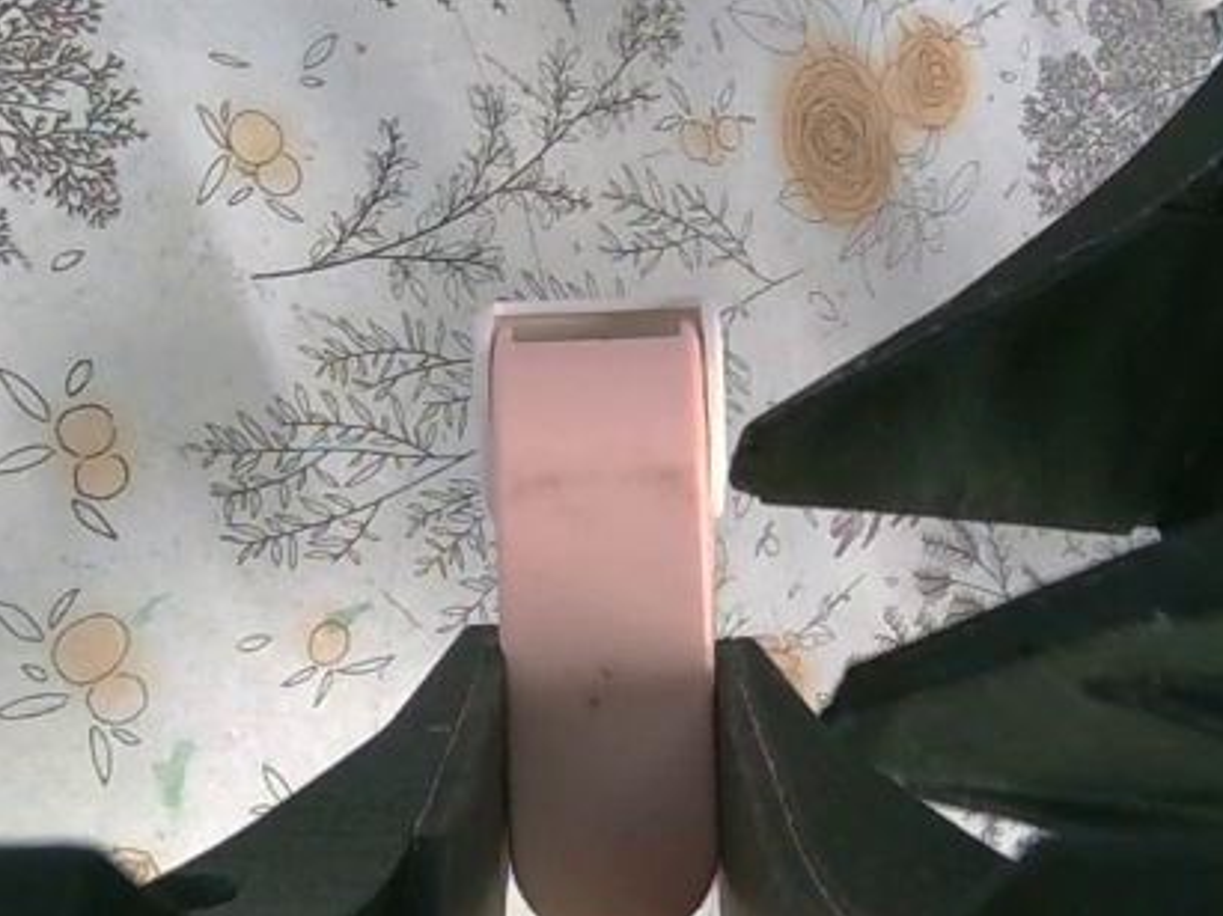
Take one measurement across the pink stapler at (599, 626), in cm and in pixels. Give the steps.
Physical size ≈ 2.1 cm
Opposite edges: (501, 629), (712, 624)
Size in pixels = sqrt((712 - 501)^2 + (629 - 624)^2) = 211 px
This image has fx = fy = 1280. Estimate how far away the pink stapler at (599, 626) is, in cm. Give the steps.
Depth = focal length * physical size / size in pixels = 1280 * 2.1 / 211 = 12.7 cm
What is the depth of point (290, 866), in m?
0.077
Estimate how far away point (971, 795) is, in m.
0.159
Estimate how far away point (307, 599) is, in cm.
23.9
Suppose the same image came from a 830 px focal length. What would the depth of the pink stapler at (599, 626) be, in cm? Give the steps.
Depth = focal length * physical size / size in pixels = 830 * 2.1 / 211 = 8.3 cm
